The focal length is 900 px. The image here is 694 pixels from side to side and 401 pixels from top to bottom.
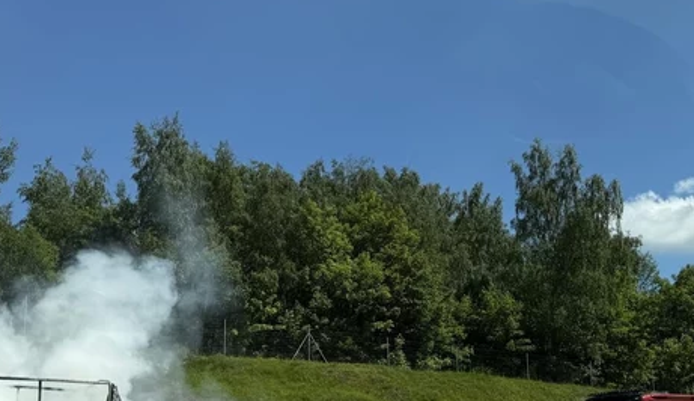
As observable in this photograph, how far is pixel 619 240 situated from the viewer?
189ft

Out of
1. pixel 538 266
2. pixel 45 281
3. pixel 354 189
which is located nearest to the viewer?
pixel 45 281

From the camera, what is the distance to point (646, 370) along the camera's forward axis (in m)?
53.7

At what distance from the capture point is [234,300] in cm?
5088

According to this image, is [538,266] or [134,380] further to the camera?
[538,266]

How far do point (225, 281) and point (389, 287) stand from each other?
1017cm

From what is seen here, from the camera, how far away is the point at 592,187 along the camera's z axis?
57.8 m

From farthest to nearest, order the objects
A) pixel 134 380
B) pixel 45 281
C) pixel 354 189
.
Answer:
1. pixel 354 189
2. pixel 45 281
3. pixel 134 380

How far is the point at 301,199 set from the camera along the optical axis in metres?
63.8

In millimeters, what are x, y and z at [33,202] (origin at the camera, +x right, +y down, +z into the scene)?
(-22540, 141, 66260)

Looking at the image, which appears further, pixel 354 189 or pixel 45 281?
pixel 354 189

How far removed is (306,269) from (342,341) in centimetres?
579

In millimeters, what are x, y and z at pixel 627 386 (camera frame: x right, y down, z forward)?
(16568, 11002, 53304)

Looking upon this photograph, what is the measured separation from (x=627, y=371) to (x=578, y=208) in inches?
409

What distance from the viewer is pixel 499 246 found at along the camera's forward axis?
232 ft

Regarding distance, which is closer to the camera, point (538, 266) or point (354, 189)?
point (538, 266)

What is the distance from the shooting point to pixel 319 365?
38281 millimetres

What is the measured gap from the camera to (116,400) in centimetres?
1594

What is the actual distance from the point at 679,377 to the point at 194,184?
31.0m

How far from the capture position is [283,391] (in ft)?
112

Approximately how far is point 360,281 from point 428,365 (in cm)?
678

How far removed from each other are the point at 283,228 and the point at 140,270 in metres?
25.4

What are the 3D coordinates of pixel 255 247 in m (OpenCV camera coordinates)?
(-5.81, 3.00, 57.86)
